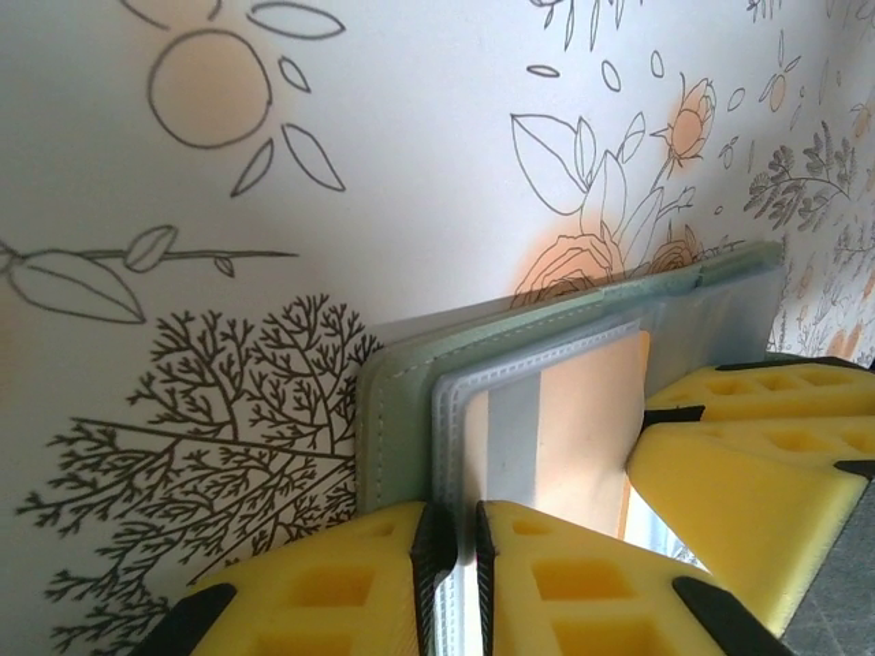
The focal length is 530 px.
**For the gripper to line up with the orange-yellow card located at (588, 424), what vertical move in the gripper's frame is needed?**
0.7 cm up

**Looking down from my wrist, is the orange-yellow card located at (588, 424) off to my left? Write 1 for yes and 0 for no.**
0

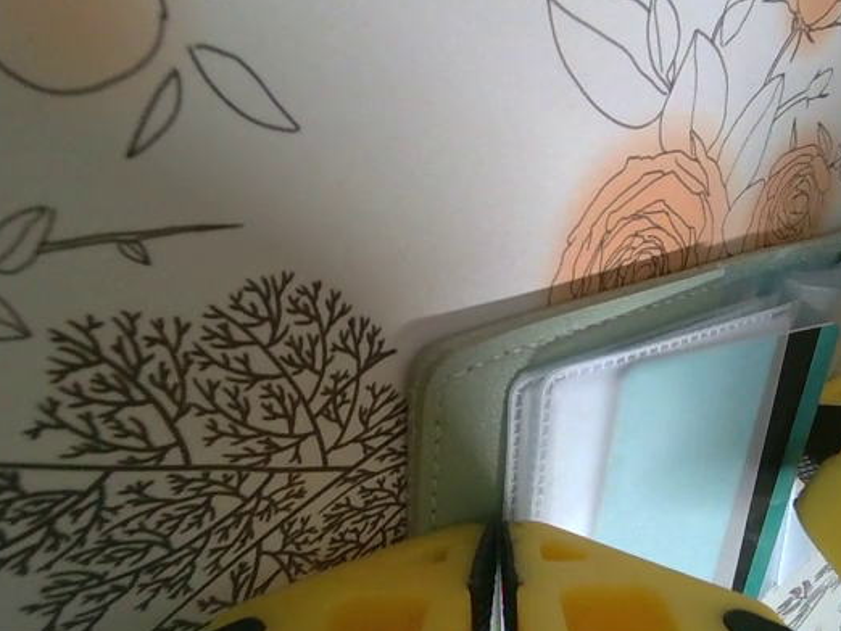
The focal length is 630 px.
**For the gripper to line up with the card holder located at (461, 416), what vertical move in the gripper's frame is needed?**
2.6 cm up

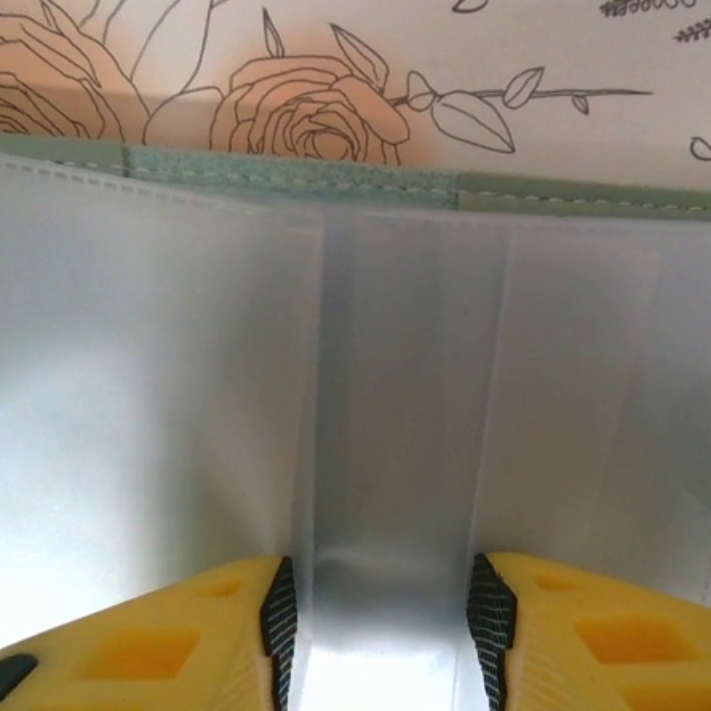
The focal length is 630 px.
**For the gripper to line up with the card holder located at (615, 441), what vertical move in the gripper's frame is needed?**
2.4 cm up

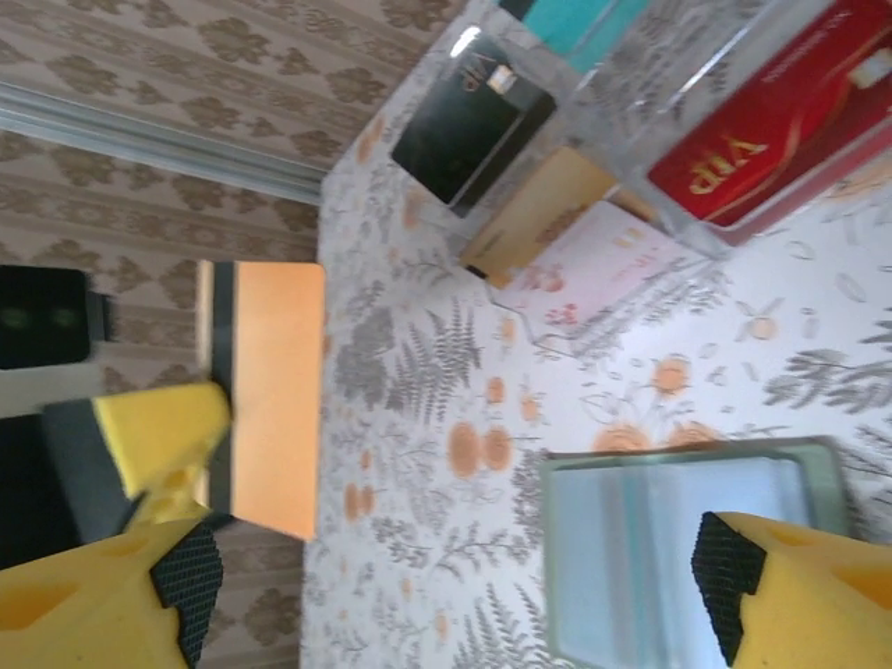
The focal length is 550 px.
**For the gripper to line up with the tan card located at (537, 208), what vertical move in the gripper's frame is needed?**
1.6 cm up

